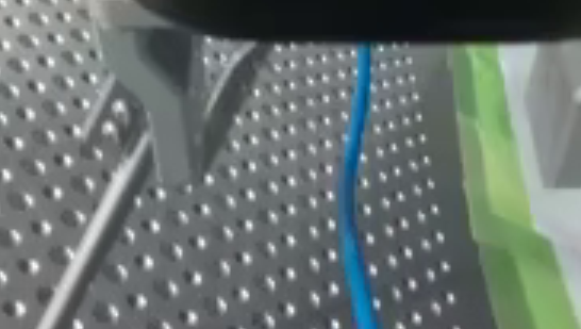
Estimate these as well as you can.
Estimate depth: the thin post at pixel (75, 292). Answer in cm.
27.4cm

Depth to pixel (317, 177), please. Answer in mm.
459mm

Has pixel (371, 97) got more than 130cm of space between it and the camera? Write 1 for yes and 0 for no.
0

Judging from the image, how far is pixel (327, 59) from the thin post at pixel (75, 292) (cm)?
30.2cm

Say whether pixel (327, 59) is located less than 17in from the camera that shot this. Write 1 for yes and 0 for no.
0

